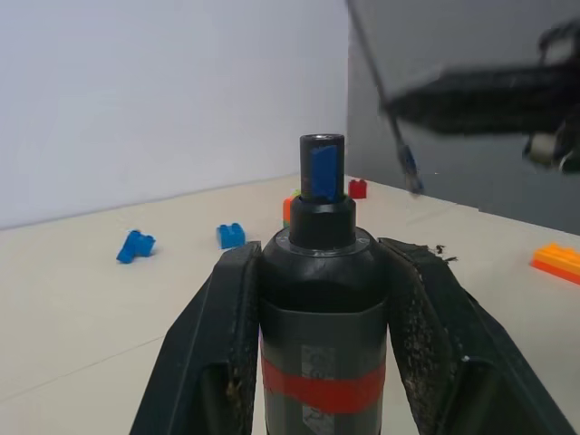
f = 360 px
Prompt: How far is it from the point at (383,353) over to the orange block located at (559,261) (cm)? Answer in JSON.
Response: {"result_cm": 38.2}

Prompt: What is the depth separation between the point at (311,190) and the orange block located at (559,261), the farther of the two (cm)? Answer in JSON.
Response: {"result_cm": 28.6}

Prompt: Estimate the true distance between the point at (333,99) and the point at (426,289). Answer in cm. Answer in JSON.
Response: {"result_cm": 81.1}

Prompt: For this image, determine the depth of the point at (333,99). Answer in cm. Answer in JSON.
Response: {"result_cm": 82.0}

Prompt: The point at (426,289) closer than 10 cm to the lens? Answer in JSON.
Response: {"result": true}

